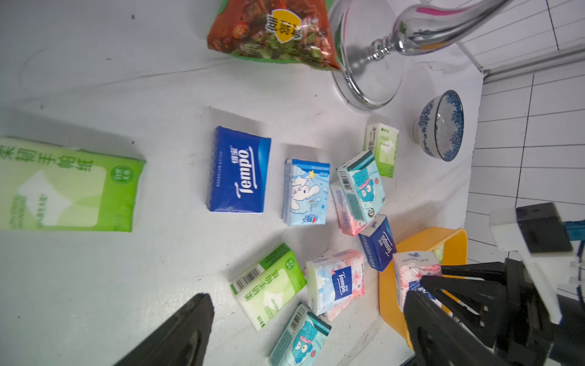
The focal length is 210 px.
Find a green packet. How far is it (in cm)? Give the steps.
Location: (63, 185)
Opposite edges: (70, 230), (72, 149)
Size in the image = √((72 − 70)² + (230 − 149)²) = 81 px
Real size ≈ 5.0 cm
Depth = focal length × real size / size in the image = 210 × 5.0 / 81 = 13.0 cm
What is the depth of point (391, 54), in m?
0.31
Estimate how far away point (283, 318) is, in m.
0.27
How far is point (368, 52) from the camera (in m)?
0.28
